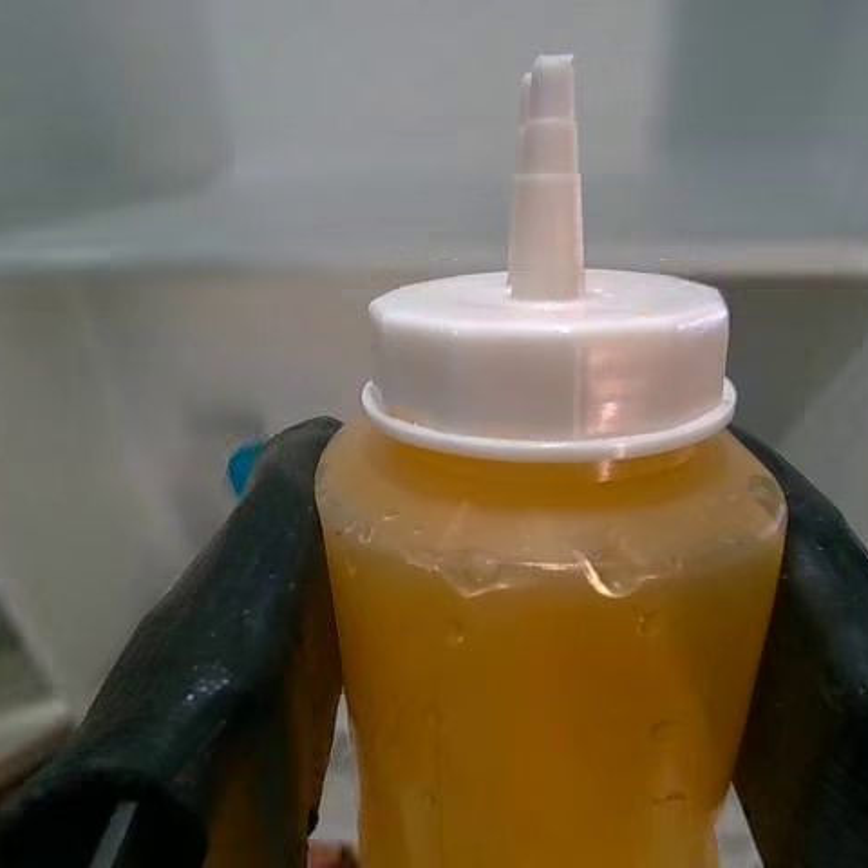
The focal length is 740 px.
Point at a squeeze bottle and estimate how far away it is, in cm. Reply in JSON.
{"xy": [556, 534], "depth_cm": 5.8}
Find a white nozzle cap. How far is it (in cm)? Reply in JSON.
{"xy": [548, 360], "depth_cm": 5.7}
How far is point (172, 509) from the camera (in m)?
0.376
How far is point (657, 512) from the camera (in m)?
0.060
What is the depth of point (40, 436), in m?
0.304
